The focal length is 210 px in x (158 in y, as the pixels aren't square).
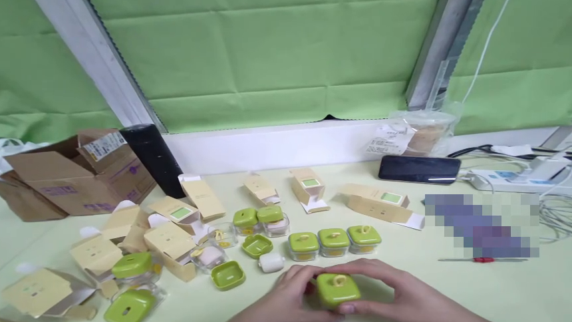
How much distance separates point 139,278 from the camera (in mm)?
260

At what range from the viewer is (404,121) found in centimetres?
47.7

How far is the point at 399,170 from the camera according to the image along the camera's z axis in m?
0.52

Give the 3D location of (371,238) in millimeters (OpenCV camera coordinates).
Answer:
(133, 158, 311)

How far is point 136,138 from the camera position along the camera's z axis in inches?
16.33

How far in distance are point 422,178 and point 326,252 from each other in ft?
1.14

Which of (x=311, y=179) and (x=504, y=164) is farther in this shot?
(x=504, y=164)

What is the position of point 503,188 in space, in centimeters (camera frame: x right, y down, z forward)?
(45.0, 7.8, 45.2)

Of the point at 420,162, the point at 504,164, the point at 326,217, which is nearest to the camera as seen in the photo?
the point at 326,217

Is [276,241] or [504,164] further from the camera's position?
[504,164]

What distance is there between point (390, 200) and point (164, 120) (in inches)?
24.92

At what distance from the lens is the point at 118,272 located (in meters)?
0.26

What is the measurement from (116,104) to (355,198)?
0.63m

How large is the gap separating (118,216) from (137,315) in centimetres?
24.9

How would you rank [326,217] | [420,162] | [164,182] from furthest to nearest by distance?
[420,162], [164,182], [326,217]

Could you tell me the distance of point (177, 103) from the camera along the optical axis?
0.59 metres

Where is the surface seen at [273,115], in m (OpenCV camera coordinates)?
(-0.037, -0.169, 0.659)

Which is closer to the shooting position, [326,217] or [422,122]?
[326,217]

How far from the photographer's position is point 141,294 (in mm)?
226

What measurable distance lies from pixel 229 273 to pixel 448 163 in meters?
0.55

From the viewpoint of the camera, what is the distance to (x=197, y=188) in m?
0.44

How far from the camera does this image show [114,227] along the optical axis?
34.7 cm

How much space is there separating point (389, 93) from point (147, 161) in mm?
658
